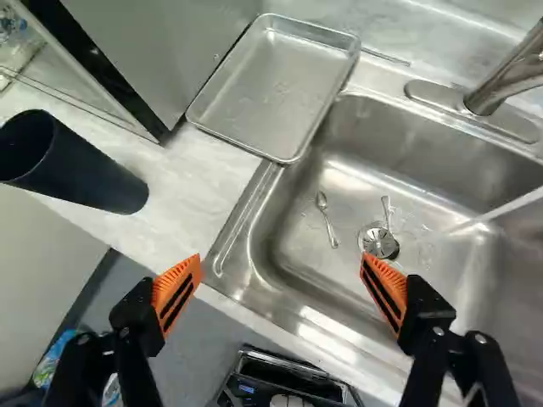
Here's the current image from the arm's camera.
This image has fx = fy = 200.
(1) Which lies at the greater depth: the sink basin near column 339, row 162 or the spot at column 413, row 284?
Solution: The farther one is the sink basin near column 339, row 162.
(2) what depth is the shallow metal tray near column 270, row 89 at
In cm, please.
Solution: That's 39.9 centimetres.
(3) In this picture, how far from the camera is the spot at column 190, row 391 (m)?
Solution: It's about 0.999 metres away.
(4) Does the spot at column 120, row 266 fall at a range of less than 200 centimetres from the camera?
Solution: Yes
